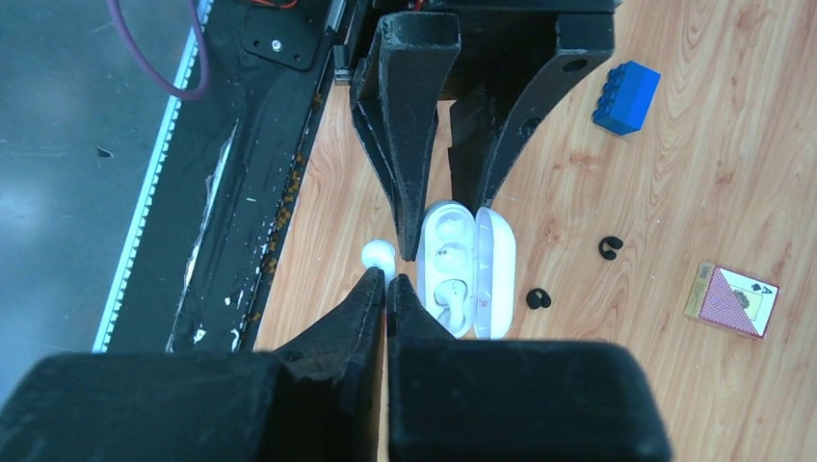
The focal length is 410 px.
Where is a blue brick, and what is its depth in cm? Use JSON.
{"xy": [626, 96], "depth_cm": 42.8}
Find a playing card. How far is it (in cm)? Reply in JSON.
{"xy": [732, 298], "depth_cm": 46.9}
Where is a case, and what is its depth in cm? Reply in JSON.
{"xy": [467, 269], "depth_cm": 18.7}
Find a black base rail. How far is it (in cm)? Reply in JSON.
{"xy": [241, 144], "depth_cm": 40.9}
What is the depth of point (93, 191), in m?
0.393
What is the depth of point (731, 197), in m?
0.485
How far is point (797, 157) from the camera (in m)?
0.494
